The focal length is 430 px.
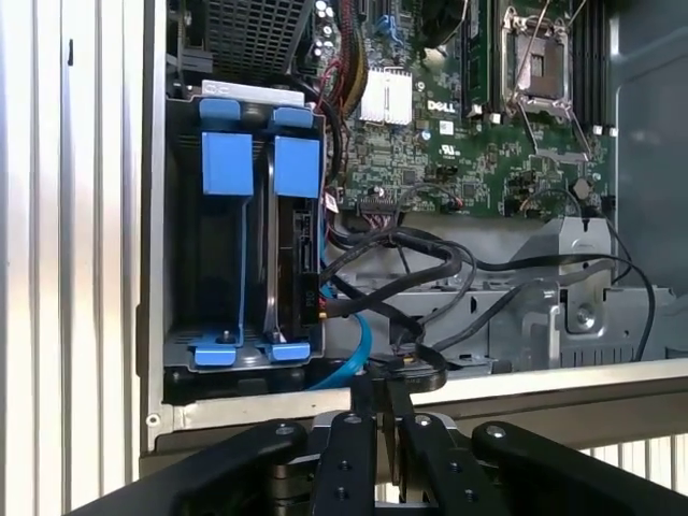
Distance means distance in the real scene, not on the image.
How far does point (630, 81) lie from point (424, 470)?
0.466 m

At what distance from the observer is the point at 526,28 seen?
0.388m

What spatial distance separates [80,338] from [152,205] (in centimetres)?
19.6

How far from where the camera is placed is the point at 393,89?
343 mm

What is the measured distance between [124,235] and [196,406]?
0.197 m

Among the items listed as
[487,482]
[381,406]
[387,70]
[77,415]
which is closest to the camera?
[487,482]

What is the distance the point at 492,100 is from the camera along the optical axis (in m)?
0.373

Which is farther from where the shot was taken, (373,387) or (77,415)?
(77,415)

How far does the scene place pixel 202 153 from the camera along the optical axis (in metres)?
0.180

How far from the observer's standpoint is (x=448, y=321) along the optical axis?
0.275m

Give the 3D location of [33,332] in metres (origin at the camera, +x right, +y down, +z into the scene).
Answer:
(-0.214, 0.048, 0.291)

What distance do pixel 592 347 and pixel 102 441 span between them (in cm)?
36.2

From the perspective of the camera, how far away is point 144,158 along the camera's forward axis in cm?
16.2

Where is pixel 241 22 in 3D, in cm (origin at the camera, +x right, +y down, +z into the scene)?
(-5.3, -12.6, 22.0)

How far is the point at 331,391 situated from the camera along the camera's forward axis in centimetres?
18.0

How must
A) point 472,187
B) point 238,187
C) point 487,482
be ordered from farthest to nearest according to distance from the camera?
point 472,187 > point 238,187 > point 487,482

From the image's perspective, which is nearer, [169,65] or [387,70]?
[169,65]

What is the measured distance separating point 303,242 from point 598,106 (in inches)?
14.52

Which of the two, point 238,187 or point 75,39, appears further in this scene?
point 75,39

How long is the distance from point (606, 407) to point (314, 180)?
0.194 m

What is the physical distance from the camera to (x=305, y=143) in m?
0.190

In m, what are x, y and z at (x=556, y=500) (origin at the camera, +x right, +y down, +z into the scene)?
(0.043, 0.047, 0.084)

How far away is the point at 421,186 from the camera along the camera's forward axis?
1.157 ft
